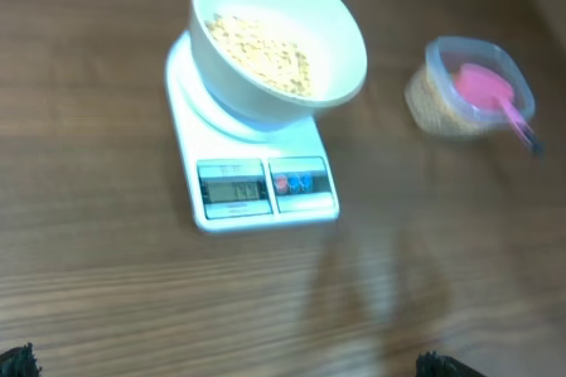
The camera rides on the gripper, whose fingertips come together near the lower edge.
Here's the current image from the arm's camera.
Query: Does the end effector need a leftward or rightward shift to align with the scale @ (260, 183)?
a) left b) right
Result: b
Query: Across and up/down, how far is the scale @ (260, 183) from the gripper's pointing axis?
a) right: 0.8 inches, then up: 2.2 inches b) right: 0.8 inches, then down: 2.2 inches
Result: b
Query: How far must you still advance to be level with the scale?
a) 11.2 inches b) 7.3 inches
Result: a
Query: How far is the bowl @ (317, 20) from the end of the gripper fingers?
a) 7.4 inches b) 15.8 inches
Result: b
